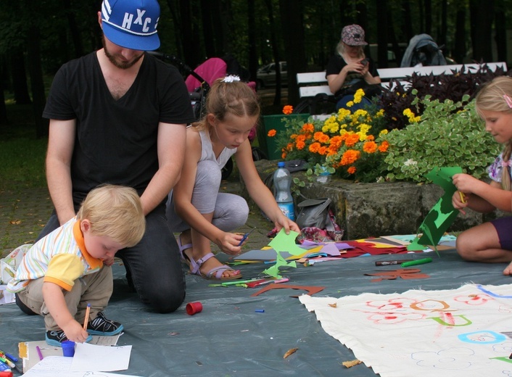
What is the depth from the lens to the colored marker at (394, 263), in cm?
407.8
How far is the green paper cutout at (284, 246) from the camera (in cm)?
378.9
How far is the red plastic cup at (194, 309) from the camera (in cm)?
325.4
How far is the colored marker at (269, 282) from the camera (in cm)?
374.2
